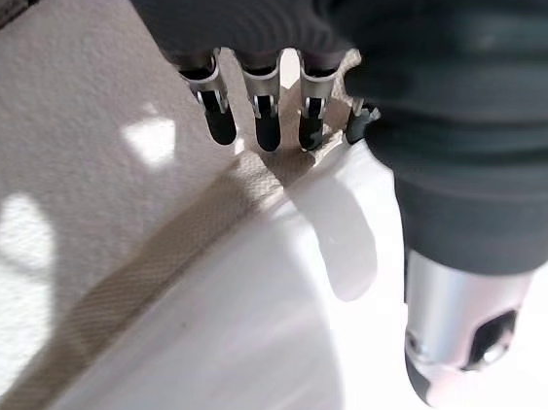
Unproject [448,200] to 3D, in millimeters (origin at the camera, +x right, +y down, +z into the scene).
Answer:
(45, -1, 78)

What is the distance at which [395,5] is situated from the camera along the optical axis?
2.42 inches

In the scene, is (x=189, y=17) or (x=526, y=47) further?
(x=189, y=17)

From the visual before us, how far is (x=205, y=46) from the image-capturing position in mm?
101

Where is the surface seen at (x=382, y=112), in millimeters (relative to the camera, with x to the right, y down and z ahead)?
(27, -23, 78)

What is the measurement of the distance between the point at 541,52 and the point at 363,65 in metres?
0.036

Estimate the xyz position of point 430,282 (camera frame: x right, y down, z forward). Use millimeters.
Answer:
(63, 31, 121)

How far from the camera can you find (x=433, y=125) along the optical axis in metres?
0.067

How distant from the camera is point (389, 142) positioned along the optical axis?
0.077 m

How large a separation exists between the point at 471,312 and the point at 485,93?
9.6cm

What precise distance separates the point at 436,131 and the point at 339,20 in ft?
0.111

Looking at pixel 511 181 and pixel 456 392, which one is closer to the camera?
pixel 511 181

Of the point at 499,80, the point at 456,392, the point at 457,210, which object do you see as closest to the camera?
the point at 499,80

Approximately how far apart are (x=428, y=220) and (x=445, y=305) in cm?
5.8

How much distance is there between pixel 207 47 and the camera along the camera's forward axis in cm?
10.2

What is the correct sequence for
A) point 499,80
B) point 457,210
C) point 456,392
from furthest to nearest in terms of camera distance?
point 456,392 > point 457,210 > point 499,80

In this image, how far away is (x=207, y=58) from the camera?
0.469 ft

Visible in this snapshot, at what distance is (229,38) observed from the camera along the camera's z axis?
9.4 centimetres

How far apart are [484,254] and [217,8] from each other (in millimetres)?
111

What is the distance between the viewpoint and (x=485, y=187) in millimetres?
74

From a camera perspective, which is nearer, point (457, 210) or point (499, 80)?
point (499, 80)

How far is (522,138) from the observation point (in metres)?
0.080
